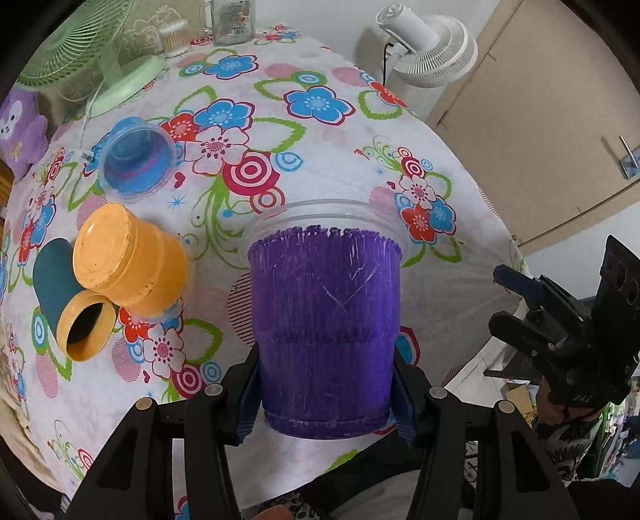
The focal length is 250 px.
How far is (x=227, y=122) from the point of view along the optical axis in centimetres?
21.7

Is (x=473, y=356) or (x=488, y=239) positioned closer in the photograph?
(x=473, y=356)

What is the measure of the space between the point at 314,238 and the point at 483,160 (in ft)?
4.170

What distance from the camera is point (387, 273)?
0.088 m

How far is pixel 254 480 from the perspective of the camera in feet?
0.478

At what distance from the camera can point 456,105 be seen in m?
0.843

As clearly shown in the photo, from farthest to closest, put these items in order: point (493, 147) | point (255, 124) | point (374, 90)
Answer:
1. point (493, 147)
2. point (374, 90)
3. point (255, 124)

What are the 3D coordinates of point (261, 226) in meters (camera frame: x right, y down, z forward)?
(-0.050, -0.043, 0.195)

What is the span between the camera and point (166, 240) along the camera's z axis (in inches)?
5.73

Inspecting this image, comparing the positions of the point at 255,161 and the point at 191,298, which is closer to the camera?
the point at 191,298

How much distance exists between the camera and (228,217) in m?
0.193

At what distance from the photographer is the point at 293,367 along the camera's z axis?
7.8cm

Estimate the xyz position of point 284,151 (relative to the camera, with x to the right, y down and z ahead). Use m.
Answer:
(-0.037, -0.125, 0.216)

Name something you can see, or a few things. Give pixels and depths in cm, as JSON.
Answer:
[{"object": "orange cup", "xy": [132, 260], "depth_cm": 10.6}, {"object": "purple cup", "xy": [325, 327], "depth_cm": 7.7}, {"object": "bench", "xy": [340, 159], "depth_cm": 22.2}]

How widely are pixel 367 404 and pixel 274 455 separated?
0.442 ft

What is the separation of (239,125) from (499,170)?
1171 millimetres

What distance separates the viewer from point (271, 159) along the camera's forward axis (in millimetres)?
210

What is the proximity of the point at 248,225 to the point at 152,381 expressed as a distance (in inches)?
6.16
